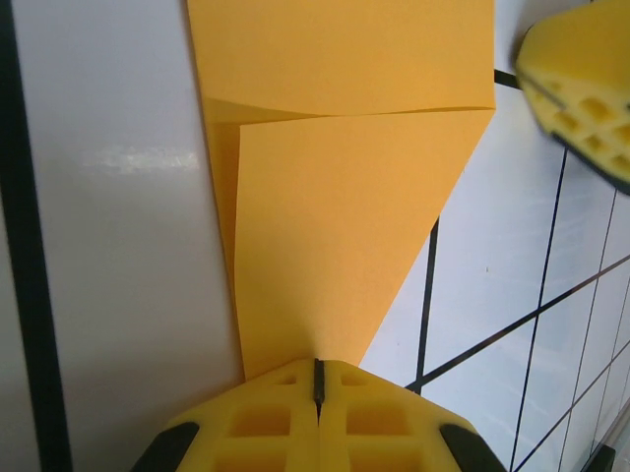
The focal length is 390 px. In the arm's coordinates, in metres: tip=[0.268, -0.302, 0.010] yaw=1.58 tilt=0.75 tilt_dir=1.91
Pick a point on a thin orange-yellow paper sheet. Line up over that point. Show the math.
Thin orange-yellow paper sheet: at (348, 108)
Going straight down, the gripper lands at: (312, 375)
Error right in the image: about 0.010 m
Error up in the image: about 0.063 m
Image right, in the arm's axes = (cos(yaw), sin(yaw)) = (cos(1.58), sin(1.58)) = (-0.009, 1.000)
Image up, in the arm's axes = (-sin(yaw), cos(yaw)) = (-1.000, -0.009)
Move = error right * image right + error up * image up = 0.010 * (-0.009, 1.000) + 0.063 * (-1.000, -0.009) = (-0.063, 0.009) m
New position = tip + move = (0.268, -0.302) + (-0.063, 0.009) = (0.205, -0.293) m
Length of the move = sqrt((-0.063)^2 + 0.009^2) = 0.064 m
Lined up before the move (within 0.02 m)? 0.064 >= 0.02, so no
